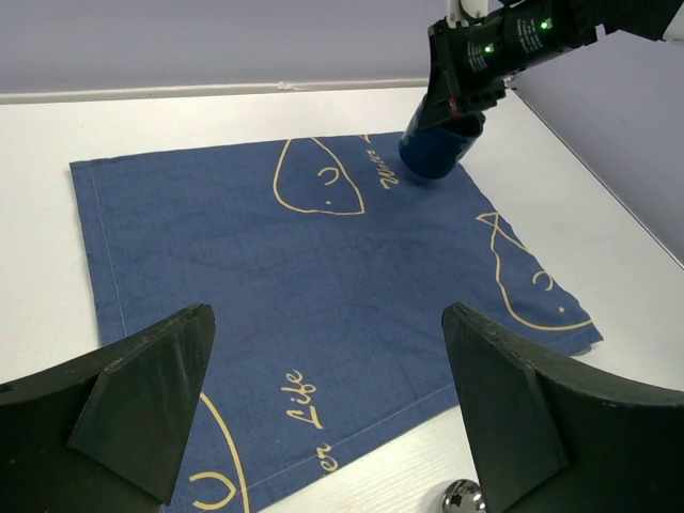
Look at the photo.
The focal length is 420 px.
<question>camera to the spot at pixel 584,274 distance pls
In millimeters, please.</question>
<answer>599 millimeters.</answer>
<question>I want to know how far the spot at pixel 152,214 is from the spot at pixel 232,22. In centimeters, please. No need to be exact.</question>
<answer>31 centimeters.</answer>
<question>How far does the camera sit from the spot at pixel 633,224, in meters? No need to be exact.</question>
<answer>0.70 meters.</answer>
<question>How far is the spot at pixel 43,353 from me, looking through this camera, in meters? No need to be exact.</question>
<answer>0.36 meters.</answer>
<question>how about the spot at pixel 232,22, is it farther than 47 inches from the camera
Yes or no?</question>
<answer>No.</answer>
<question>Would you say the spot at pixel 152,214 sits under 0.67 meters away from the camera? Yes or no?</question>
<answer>Yes.</answer>
